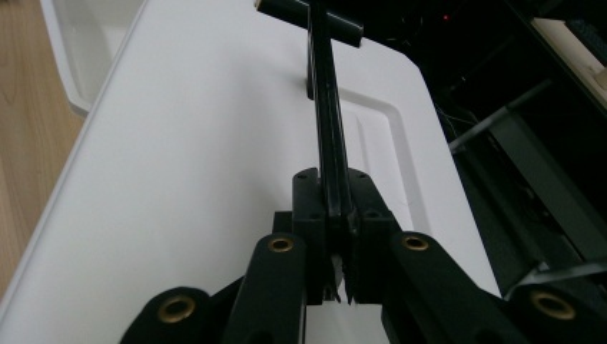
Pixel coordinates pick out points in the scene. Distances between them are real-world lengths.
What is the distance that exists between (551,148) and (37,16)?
197.5cm

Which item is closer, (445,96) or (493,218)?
(493,218)

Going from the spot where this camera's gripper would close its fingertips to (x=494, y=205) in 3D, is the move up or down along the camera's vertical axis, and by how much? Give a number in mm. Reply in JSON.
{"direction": "down", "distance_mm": 185}

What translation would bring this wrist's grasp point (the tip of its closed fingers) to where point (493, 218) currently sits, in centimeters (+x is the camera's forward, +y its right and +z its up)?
(157.4, 102.8, -24.9)

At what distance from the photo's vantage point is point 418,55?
2041 millimetres

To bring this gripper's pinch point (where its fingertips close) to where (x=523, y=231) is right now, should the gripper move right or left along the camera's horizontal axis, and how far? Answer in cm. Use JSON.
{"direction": "right", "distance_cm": 124.0}

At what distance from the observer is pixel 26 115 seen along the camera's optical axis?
313 millimetres

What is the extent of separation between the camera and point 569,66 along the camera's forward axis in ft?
3.13

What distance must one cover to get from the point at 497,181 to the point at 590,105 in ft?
3.45

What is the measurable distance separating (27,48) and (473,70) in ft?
6.93

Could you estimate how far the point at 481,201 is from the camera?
67.43 inches

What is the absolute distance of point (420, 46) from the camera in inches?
79.14

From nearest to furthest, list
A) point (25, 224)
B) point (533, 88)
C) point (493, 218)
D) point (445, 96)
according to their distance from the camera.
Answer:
point (25, 224) → point (533, 88) → point (493, 218) → point (445, 96)

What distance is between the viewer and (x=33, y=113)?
316mm

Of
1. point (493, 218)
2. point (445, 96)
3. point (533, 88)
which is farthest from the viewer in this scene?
point (445, 96)

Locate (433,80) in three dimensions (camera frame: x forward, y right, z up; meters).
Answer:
(1.991, 0.835, 0.582)

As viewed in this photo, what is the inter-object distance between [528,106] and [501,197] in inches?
22.97

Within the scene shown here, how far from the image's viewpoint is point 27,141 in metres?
0.30

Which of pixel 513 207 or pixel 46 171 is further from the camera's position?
pixel 513 207

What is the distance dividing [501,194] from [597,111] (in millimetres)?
1032

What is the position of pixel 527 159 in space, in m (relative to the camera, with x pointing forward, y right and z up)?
(1.493, 1.086, 0.058)

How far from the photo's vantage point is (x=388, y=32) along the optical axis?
1761 millimetres

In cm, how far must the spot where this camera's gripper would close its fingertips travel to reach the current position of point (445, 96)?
214.8

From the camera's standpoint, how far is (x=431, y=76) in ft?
6.64

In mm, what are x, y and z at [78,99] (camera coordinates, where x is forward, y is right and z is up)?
(211, -154, 49)

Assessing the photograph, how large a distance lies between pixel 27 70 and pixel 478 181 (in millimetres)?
1975

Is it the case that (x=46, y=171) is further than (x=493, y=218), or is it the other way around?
(x=493, y=218)
